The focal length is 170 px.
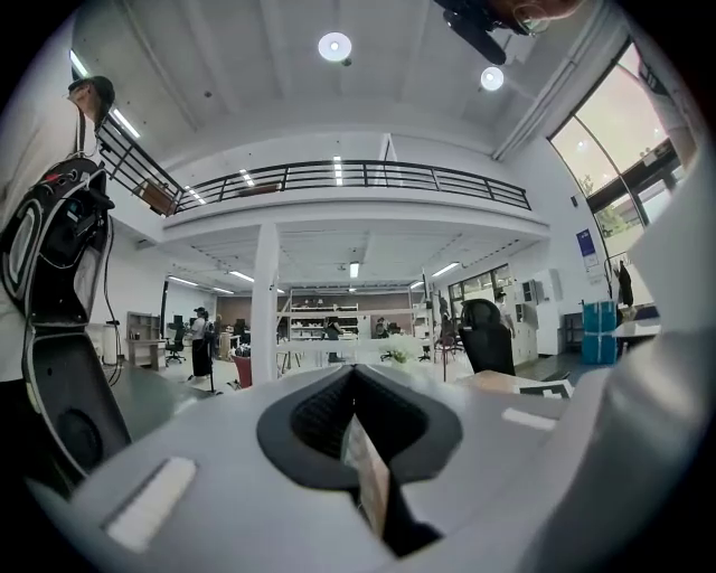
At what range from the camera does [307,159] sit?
483.6 cm

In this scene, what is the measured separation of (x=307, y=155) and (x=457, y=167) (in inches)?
178.30

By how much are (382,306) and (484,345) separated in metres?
6.570

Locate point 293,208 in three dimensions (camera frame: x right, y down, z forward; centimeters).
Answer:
(-83.5, -103.6, 214.1)

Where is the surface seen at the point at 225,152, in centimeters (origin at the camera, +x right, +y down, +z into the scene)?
(-420.8, -429.0, 385.7)

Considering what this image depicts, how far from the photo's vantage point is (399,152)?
2929mm

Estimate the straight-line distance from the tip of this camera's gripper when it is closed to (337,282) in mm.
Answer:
2377

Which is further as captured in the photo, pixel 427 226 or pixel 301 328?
pixel 301 328

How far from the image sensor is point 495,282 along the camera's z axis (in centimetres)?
443.8

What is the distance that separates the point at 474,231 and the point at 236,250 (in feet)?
15.645

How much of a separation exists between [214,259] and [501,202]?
6836 millimetres

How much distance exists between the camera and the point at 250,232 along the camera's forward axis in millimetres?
2229

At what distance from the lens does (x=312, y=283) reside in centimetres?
253.3

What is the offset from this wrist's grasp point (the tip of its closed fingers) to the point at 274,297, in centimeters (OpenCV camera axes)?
(-102.3, 11.7, 192.2)

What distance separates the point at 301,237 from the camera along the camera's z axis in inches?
123.66

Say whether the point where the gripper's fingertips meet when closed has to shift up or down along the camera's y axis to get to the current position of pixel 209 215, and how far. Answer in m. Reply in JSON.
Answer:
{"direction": "up", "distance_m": 1.128}

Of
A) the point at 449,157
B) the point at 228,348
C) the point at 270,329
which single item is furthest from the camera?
the point at 228,348

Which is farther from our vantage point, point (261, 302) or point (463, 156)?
point (463, 156)

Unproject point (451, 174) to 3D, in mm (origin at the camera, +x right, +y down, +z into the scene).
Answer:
(1911, -2167, 2713)

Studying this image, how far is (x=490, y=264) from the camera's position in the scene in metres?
4.395

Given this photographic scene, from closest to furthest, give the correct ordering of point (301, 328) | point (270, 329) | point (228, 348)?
point (270, 329)
point (228, 348)
point (301, 328)

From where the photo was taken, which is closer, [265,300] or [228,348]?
[265,300]

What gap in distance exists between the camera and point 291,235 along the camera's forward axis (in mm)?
3028

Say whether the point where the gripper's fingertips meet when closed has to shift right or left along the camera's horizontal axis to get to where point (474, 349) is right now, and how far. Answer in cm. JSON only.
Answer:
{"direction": "right", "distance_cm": 73.7}

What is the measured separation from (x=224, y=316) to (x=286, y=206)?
7.092 metres

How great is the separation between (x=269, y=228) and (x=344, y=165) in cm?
177.1

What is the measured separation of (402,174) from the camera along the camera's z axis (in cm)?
264.5
